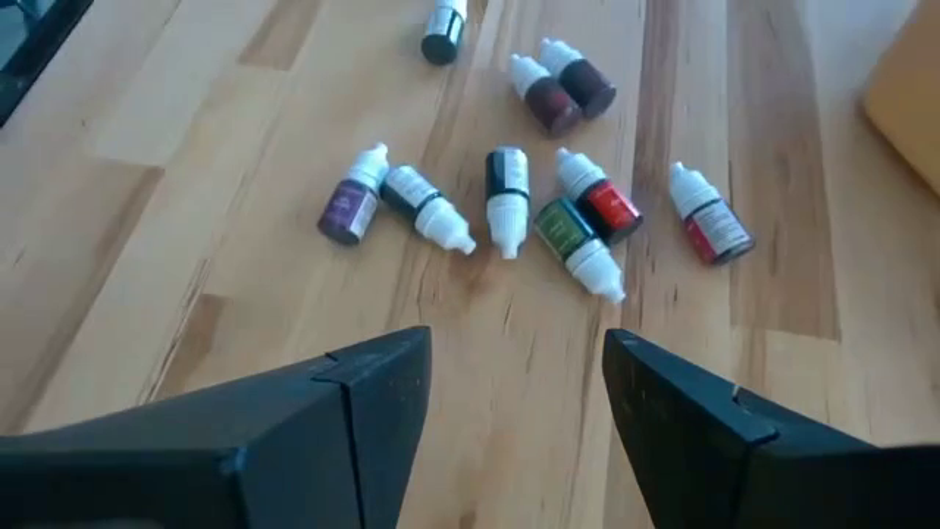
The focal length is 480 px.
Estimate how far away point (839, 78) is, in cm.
24.1
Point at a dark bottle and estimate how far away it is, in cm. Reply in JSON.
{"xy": [344, 221], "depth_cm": 19.6}
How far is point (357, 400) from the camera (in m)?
0.067
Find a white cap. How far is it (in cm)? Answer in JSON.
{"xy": [693, 191], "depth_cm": 20.1}
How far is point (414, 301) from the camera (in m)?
0.199
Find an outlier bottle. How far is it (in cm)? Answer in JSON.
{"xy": [413, 197], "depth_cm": 19.9}
